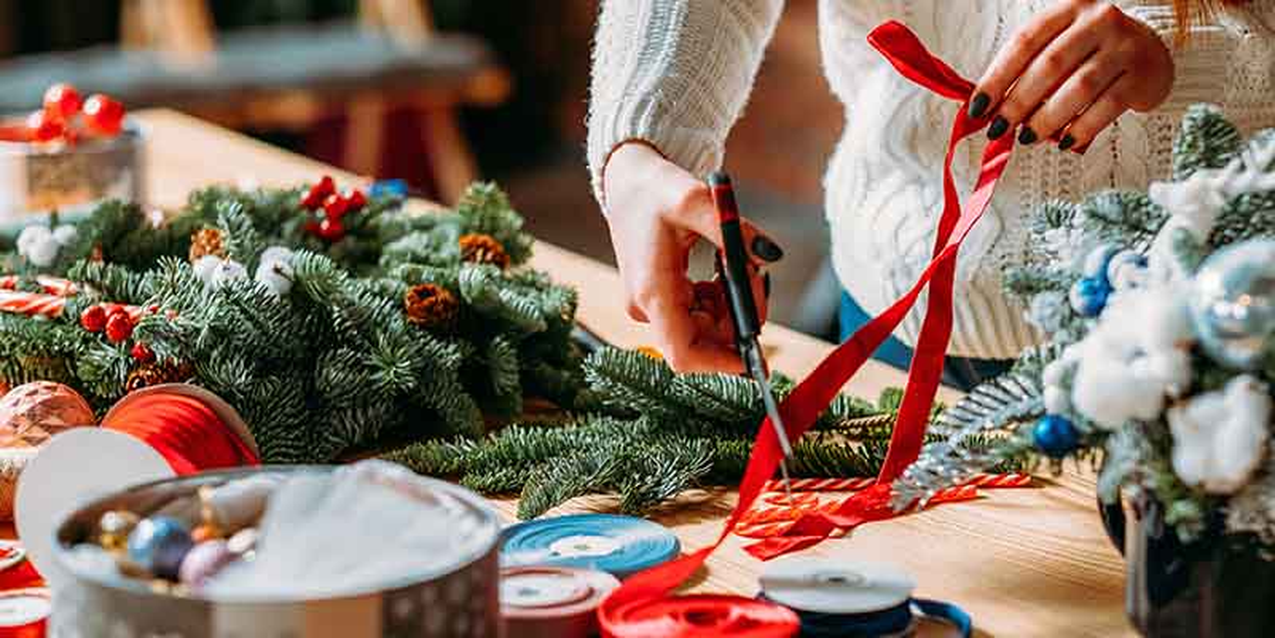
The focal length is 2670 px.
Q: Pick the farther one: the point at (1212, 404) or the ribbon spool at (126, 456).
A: The ribbon spool at (126, 456) lies farther out.
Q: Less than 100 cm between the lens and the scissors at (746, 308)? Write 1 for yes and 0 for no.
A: 0
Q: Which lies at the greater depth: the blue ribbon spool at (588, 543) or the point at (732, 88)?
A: The point at (732, 88) is the more distant one.
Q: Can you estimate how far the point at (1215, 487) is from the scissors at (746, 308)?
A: My estimate is 32 cm.
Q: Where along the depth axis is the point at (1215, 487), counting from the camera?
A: It's 120 cm away.
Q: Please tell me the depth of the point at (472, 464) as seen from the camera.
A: 160 cm.
